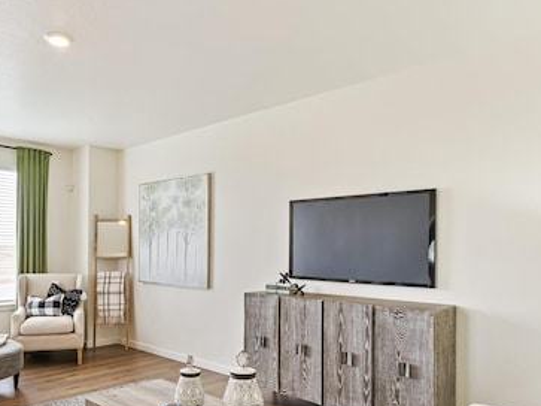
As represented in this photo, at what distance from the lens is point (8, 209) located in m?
5.19

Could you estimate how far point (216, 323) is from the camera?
15.3 ft

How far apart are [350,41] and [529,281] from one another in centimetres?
187

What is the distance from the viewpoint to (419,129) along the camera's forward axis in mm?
3547

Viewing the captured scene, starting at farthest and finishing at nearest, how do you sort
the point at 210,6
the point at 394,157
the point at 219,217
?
the point at 219,217 > the point at 394,157 > the point at 210,6

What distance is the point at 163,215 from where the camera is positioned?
5242 millimetres

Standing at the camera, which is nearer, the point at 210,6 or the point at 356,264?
the point at 210,6

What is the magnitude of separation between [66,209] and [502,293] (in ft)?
16.3

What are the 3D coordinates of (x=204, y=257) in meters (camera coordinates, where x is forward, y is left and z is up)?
(4.79, 0.72, -0.59)

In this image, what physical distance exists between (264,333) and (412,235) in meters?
1.38

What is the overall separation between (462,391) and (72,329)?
3.72 m

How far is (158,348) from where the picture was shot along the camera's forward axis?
5201 mm

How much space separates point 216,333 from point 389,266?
2.04 metres

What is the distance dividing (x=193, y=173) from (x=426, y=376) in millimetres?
3112

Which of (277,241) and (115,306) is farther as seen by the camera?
(115,306)

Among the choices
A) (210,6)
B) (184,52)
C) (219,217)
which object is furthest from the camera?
(219,217)

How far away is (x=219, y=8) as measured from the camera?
8.29ft

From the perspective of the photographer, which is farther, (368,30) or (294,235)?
(294,235)

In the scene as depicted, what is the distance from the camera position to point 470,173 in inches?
131

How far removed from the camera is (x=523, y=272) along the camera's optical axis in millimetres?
3069

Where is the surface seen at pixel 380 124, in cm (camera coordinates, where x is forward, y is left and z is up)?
(372, -82, 59)

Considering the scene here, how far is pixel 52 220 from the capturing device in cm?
556

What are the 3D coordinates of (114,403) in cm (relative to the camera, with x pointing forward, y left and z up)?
(220, 82, -106)
